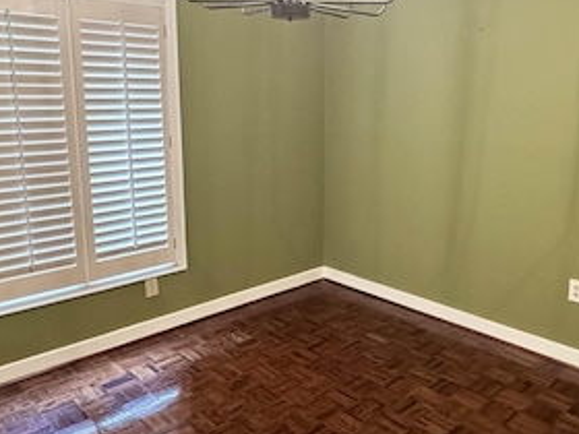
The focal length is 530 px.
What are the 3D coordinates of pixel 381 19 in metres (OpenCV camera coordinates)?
(0.61, -1.29, 3.33)

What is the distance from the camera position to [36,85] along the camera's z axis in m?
2.52

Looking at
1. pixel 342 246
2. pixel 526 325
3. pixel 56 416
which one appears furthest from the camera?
pixel 342 246

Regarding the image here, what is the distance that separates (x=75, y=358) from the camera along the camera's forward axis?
2937mm

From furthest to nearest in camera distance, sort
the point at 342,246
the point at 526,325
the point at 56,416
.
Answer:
the point at 342,246, the point at 526,325, the point at 56,416

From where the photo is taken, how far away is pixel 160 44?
2916 mm

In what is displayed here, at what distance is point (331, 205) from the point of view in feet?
12.8

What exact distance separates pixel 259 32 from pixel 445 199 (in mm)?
1574

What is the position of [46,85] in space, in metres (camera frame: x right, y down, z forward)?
(-1.14, -0.63, 2.56)

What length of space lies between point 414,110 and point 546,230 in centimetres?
108

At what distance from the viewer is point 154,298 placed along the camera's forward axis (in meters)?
3.19

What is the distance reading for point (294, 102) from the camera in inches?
141

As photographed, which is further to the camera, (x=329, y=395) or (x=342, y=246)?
(x=342, y=246)

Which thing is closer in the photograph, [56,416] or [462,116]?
[56,416]

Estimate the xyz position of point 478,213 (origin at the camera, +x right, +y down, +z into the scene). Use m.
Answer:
(1.13, -0.03, 3.04)

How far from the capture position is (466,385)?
8.47ft

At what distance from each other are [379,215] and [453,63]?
3.74ft

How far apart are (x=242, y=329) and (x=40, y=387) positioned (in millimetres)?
1096

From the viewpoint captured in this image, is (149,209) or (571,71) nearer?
(571,71)

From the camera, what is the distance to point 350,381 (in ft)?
8.68

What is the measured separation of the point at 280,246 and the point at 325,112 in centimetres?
102

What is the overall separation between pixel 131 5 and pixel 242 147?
1064 millimetres

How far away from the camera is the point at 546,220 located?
8.97 ft
